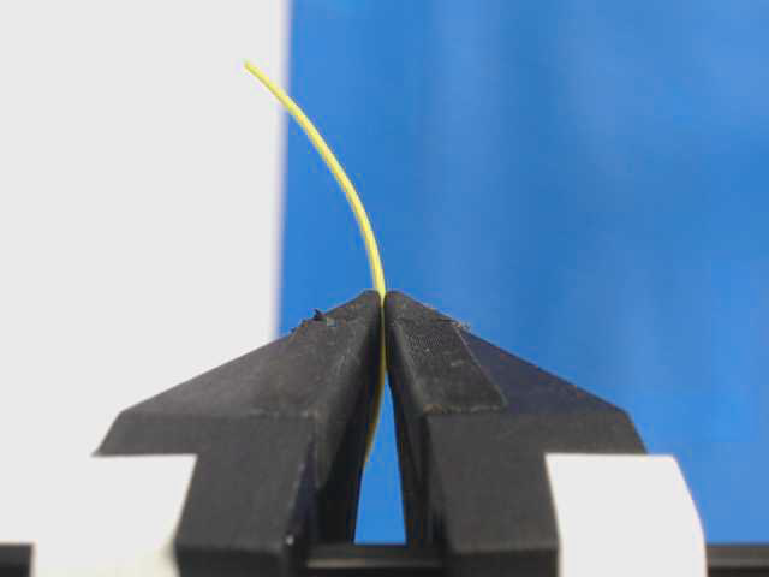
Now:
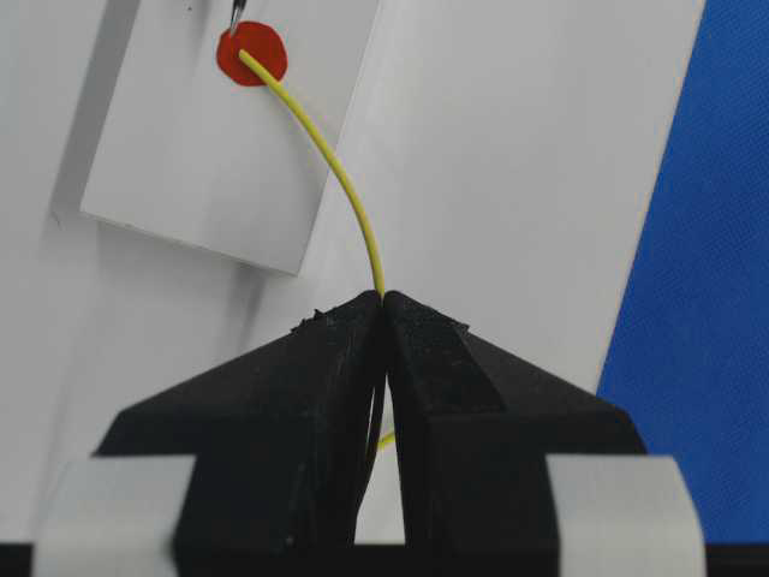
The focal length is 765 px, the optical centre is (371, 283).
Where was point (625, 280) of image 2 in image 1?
[277, 268]
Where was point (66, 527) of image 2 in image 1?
on the gripper
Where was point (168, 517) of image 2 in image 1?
on the gripper
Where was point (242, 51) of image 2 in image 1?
out of view
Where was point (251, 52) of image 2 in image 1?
out of view
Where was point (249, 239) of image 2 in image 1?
out of view
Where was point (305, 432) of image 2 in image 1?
on the gripper
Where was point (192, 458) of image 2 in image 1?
on the gripper
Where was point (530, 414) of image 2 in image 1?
on the gripper
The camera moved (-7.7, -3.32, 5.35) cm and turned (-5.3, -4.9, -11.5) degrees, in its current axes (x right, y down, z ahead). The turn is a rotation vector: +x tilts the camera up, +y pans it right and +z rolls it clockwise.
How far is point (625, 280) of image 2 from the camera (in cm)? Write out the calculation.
In image 1: (277, 268)
Lens distortion: small
Corrected for the turn = (277, 268) rotated by (5.3, 4.9, 11.5) degrees = (354, 186)
Disparity in x = 354 − 625 = -271 px
Pixels from centre = 354 − 371 = -17 px
Depth = (focal length × move right − pixels from centre × move ahead) / disparity = (765 × (-7.7) − (-17) × 5.35) / (-271) = (-5890.5 − (-90.95)) / (-271) = -5799.55 / (-271) = 21.4 cm
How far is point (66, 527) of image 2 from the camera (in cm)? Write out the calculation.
In image 1: it moves with the camera, so can't triangulate
Depth ≈ 6.3 cm
